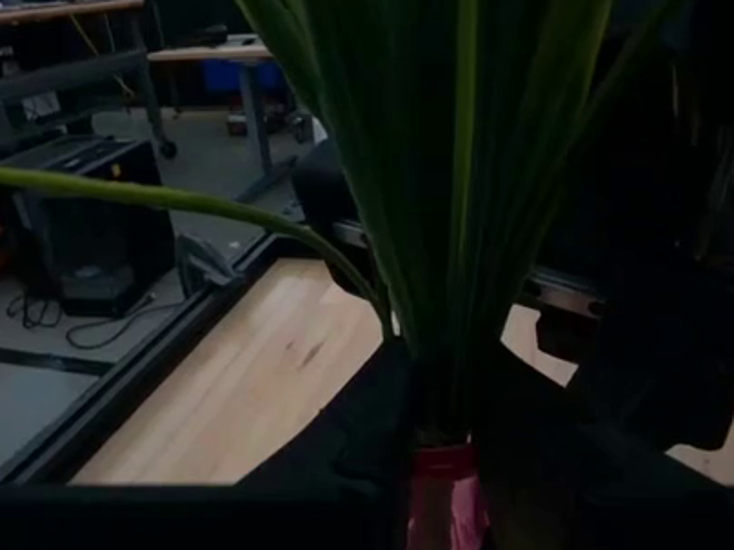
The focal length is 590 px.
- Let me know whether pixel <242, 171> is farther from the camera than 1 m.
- Yep.
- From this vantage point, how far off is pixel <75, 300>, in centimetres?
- 208.7 cm.
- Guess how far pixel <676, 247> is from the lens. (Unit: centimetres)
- 13.0 cm.
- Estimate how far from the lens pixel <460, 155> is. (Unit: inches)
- 3.5 in.
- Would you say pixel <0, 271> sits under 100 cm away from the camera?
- Nope.
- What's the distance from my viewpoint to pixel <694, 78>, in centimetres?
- 12.6 cm.
